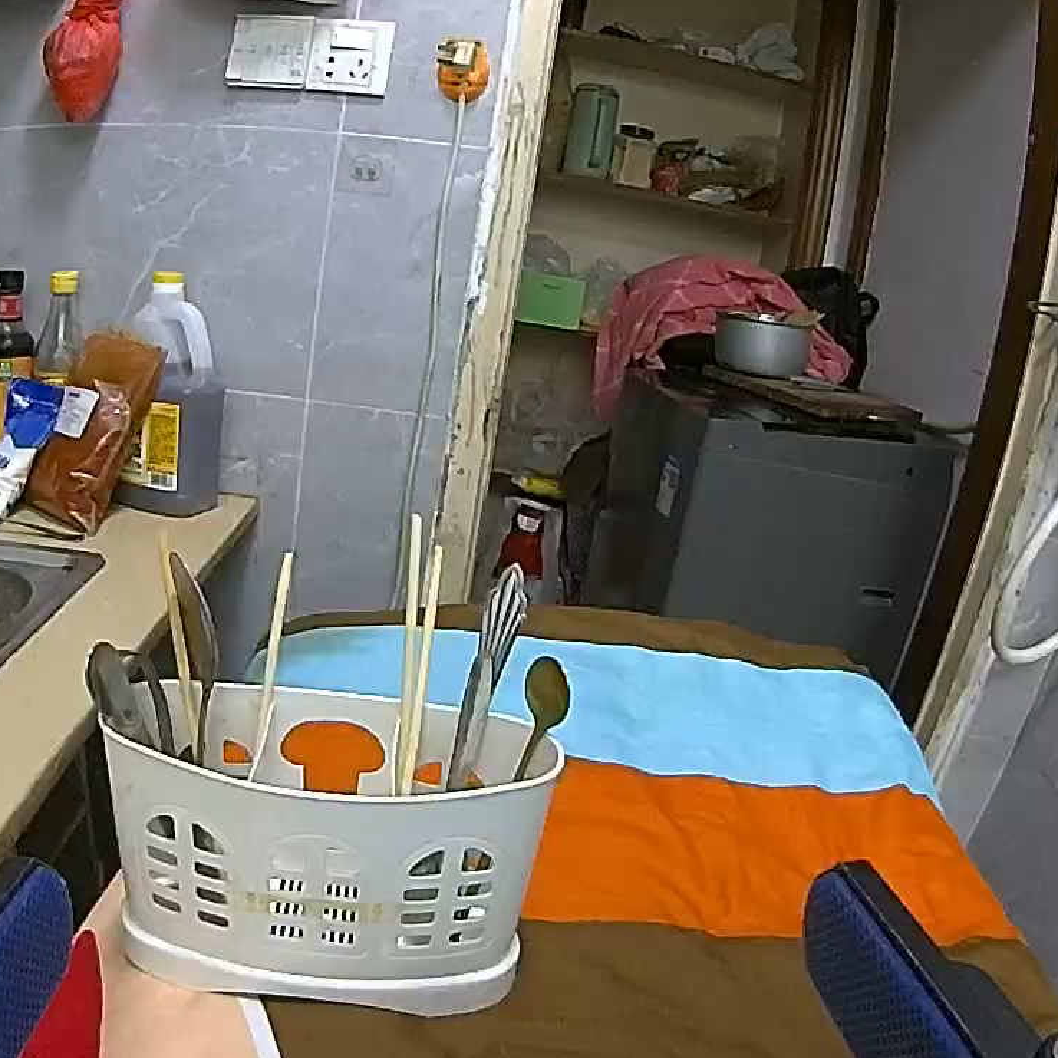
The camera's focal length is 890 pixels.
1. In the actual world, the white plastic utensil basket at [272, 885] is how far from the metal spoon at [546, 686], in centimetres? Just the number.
13.6
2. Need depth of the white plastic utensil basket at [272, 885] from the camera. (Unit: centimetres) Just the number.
33.9
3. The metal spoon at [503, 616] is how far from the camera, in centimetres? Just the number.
37.3
